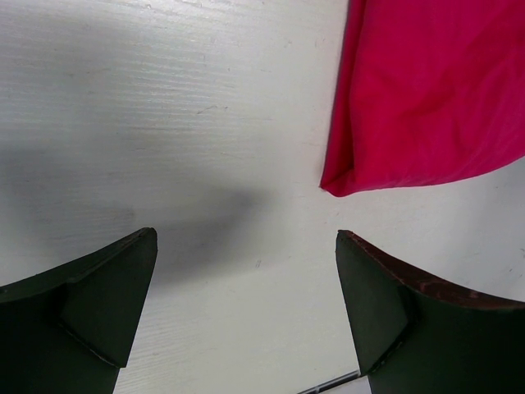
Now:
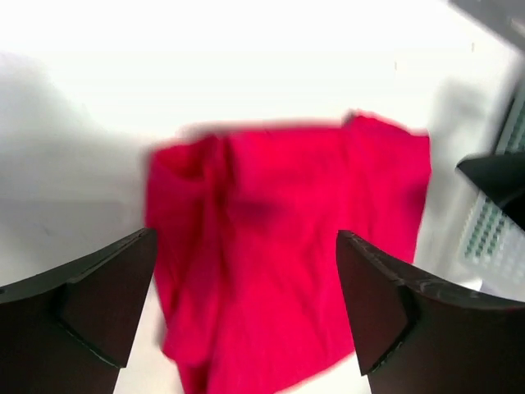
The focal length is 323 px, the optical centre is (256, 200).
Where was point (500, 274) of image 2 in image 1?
out of view
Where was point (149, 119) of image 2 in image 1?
out of view
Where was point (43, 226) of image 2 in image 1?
out of view
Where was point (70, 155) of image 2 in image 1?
out of view
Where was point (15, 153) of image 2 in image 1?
out of view
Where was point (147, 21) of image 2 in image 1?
out of view
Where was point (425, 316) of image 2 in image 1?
on the gripper
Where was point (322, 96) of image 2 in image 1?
out of view
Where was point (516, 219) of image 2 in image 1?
out of view
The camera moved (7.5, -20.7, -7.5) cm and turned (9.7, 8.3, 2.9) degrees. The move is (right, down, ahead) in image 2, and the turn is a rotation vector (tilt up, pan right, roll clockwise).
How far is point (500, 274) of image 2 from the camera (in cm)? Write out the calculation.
Match in image 1: out of view, so can't triangulate
Depth by eye ~ 41.9 cm
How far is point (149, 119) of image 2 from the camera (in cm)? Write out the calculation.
Match in image 1: out of view, so can't triangulate
Depth by eye ~ 18.6 cm
